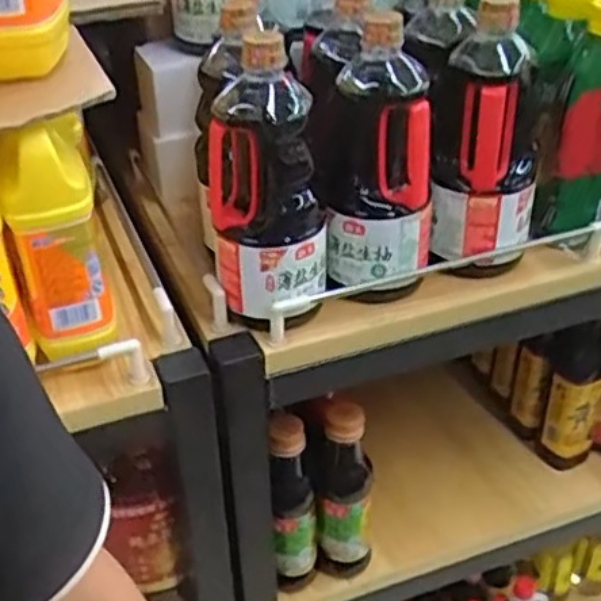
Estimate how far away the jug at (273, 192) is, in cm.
66.5
